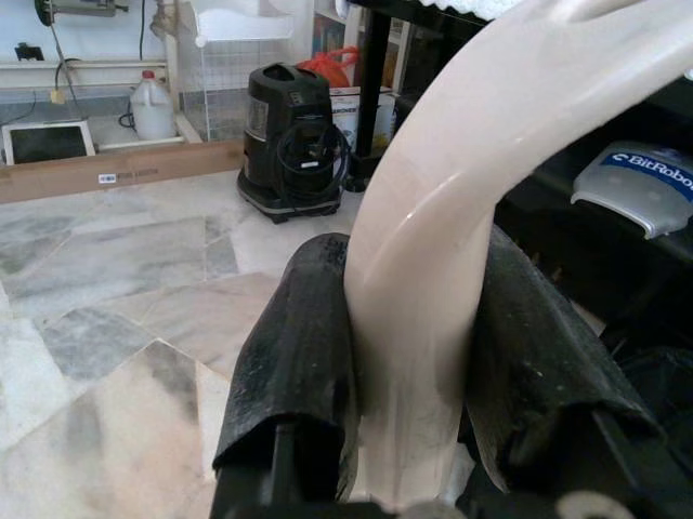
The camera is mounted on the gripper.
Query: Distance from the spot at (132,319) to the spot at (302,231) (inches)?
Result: roughly 21.5 inches
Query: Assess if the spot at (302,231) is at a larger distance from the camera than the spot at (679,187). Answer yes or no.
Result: yes
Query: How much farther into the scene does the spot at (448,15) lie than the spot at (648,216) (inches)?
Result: roughly 12.6 inches
